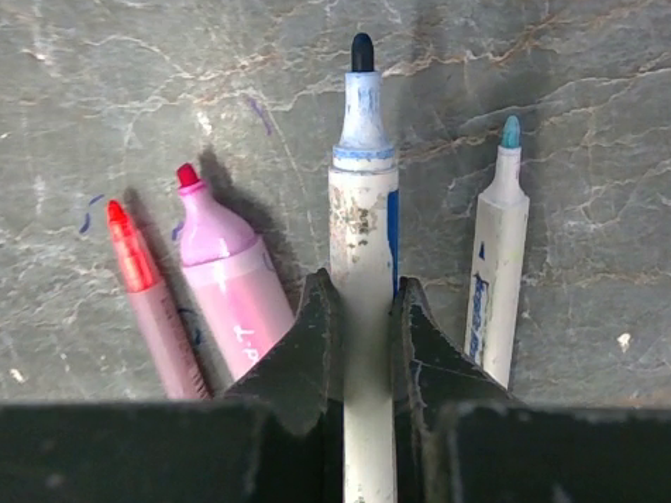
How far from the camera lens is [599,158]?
0.145 meters

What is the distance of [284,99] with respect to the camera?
6.04 inches

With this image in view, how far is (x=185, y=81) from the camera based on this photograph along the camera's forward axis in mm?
157

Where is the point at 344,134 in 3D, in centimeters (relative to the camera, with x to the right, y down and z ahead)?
(0.2, -2.4, 12.5)

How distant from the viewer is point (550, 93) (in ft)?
0.461

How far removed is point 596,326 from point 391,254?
0.236ft

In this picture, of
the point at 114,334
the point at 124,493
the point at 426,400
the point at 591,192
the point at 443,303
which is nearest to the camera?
the point at 124,493

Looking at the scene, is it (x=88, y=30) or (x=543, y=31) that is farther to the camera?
(x=88, y=30)

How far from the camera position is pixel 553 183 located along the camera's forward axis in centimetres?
14.9

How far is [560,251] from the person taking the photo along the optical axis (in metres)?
0.156

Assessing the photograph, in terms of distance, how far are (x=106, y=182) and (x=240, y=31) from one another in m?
0.058

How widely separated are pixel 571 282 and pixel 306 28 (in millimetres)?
95

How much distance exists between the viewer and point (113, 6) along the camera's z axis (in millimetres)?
152

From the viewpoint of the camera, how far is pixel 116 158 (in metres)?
0.170

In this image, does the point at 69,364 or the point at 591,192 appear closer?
the point at 591,192

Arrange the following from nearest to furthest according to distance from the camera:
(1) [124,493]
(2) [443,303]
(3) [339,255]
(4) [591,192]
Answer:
(1) [124,493]
(3) [339,255]
(4) [591,192]
(2) [443,303]

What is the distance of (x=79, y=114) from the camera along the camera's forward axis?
16.6 cm

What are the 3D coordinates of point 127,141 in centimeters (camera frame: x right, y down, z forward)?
(-5.6, -3.0, 16.7)

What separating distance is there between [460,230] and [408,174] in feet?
0.068

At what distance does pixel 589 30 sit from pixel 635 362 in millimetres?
92

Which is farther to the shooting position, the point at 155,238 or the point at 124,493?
the point at 155,238

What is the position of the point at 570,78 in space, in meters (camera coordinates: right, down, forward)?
(0.055, -0.041, 0.138)

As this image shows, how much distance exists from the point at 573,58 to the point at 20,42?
0.140 meters
